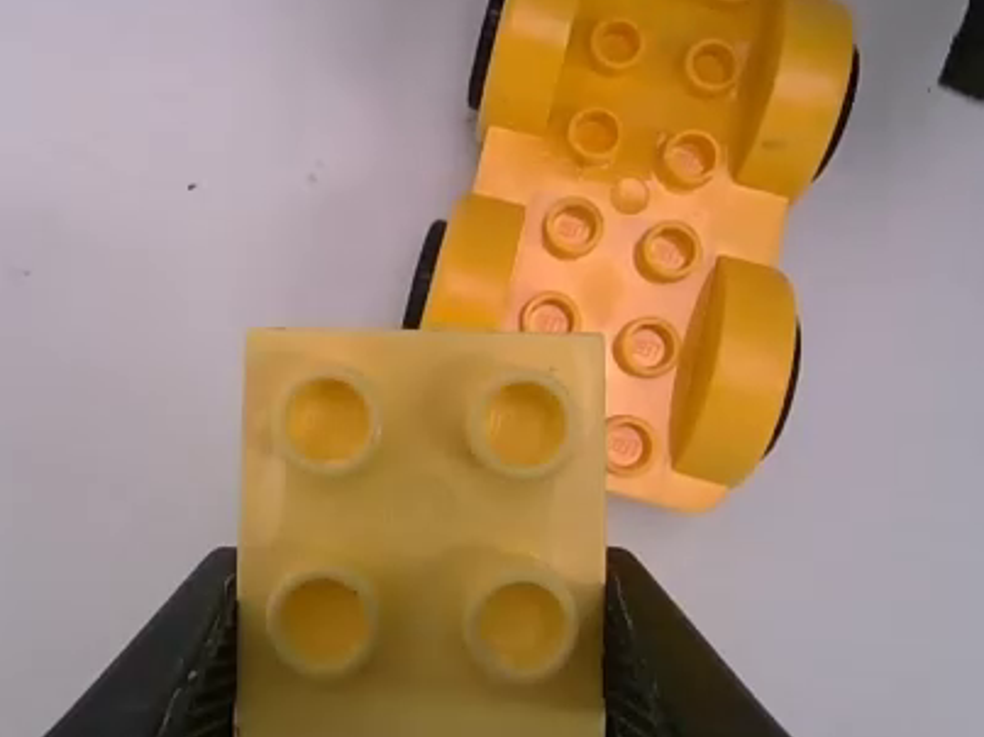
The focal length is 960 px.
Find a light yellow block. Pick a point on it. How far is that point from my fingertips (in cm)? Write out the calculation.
Where the fingertips would meet: at (409, 604), depth ≈ 9.5 cm
Light yellow block: at (423, 469), depth ≈ 8.3 cm
Ahead = object depth − fingertip depth = 8.3 − 9.5 = -1.2 cm
Right of the fingertips ≈ 0.1 cm
Down from the fingertips ≈ -1.6 cm
Distance = √(ahead² + right² + down²) = √((-1.2)² + 0.1² + (-1.6)²) = 2.0 cm
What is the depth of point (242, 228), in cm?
18.0
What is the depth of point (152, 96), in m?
0.18
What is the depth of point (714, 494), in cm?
14.8
